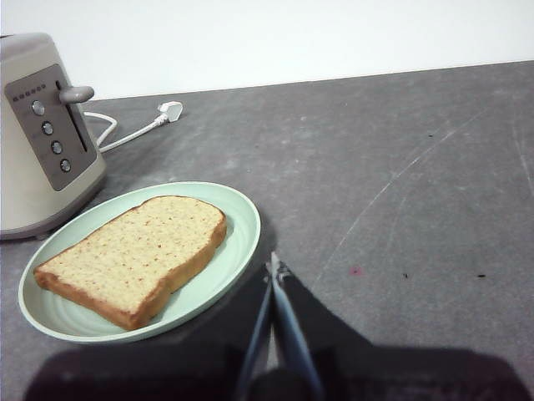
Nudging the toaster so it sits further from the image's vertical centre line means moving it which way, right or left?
Left.

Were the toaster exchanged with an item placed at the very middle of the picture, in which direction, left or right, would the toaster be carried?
Right.

